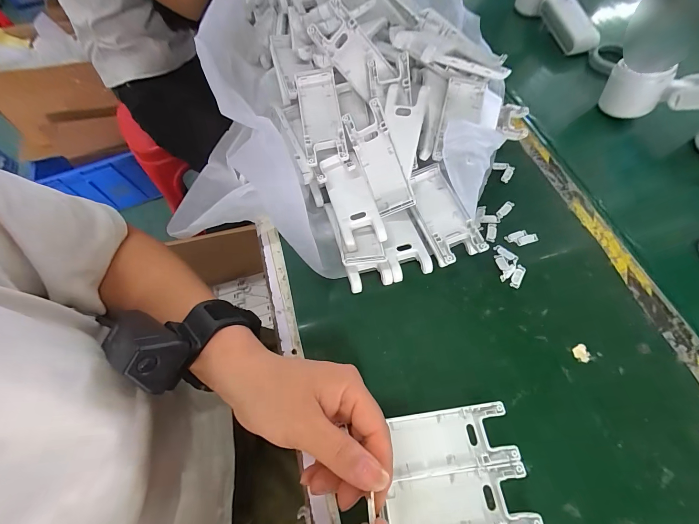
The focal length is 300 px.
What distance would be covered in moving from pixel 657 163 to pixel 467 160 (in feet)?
1.07

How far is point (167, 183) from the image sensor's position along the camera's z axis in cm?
90.7

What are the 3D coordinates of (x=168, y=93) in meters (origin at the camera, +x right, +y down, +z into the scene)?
(-0.426, -0.397, 0.714)

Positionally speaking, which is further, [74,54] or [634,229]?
[74,54]

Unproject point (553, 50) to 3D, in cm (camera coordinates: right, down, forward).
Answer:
(34.0, -35.3, 50.7)

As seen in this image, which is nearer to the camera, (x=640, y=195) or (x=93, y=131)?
(x=640, y=195)

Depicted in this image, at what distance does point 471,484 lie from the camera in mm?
217

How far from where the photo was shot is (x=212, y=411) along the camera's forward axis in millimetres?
297

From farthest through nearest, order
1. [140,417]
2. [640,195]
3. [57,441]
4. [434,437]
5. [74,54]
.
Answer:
[74,54] → [640,195] → [434,437] → [140,417] → [57,441]

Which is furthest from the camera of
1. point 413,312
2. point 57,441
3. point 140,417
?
point 413,312

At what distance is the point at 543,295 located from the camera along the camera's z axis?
27.3 centimetres

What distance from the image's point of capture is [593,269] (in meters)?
0.29

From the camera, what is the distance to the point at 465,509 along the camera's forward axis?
0.21 meters

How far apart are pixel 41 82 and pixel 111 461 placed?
1.47m

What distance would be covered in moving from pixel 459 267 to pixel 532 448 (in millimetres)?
150

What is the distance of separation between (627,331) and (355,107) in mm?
329

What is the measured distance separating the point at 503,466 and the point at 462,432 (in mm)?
32

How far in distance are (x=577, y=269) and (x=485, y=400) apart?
0.16 meters

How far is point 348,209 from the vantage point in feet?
0.92

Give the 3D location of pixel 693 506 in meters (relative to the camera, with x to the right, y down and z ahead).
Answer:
(0.237, 0.169, 0.210)

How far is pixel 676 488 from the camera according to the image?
214mm

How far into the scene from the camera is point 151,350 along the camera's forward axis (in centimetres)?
17.5

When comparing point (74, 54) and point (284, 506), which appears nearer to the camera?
point (284, 506)
